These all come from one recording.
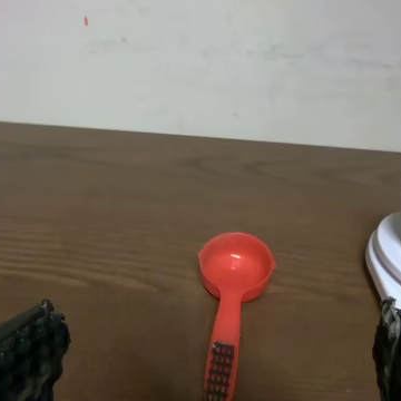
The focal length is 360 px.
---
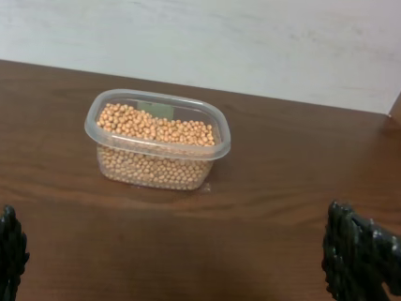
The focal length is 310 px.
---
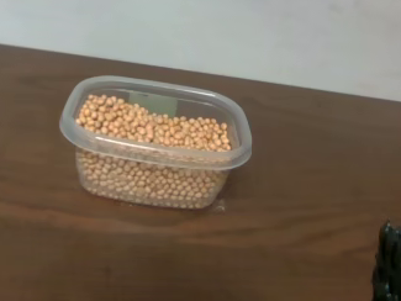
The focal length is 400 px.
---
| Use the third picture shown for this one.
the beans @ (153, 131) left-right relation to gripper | left |
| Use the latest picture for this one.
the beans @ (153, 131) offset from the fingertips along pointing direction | 248 mm |
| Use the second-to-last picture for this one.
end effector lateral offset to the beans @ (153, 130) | 19 mm left |
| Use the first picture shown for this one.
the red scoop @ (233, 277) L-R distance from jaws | 8 mm right |
